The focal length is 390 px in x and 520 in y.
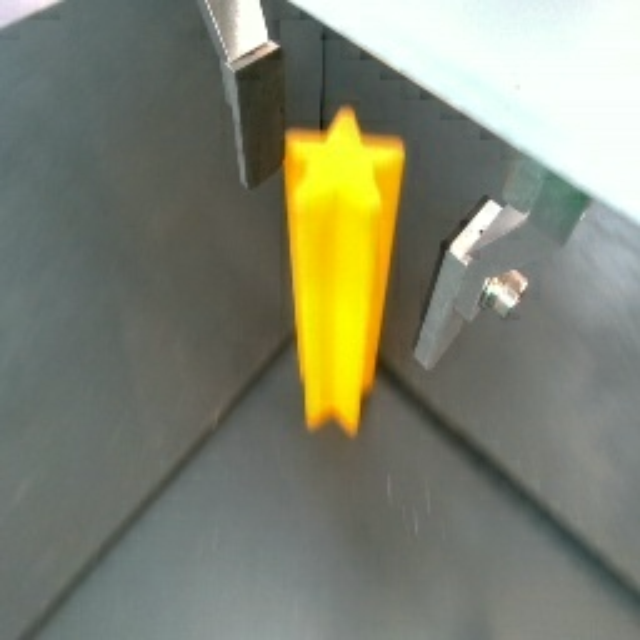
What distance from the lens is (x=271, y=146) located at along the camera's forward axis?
15.5 cm

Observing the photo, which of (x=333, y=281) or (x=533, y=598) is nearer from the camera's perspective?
(x=333, y=281)

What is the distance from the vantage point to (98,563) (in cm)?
23.6

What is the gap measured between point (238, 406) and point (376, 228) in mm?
161

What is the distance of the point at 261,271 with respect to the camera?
28.8cm

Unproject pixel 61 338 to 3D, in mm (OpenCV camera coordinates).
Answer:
(-143, 7, 221)

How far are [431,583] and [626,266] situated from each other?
0.572 feet

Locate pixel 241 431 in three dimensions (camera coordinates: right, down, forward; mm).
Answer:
(-50, 57, 274)

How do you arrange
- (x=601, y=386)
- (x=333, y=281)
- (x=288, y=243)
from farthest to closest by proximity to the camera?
1. (x=288, y=243)
2. (x=601, y=386)
3. (x=333, y=281)

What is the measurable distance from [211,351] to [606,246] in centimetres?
24.6

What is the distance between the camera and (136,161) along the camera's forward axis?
0.241 meters

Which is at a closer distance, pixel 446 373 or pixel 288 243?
pixel 446 373

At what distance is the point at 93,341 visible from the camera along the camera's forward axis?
0.754 feet

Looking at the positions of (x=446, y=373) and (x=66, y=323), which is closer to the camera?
(x=66, y=323)

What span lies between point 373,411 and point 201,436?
0.121m

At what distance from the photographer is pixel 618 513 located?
21.7 centimetres

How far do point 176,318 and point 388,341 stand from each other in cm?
14.7

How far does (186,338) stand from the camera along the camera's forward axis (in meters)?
0.259

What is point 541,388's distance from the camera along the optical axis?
23.6 centimetres

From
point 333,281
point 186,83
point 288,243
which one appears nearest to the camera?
point 333,281

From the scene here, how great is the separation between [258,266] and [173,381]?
85 millimetres

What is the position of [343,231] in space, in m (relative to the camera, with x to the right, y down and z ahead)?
(0.014, -0.030, 0.173)

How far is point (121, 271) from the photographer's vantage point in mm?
237
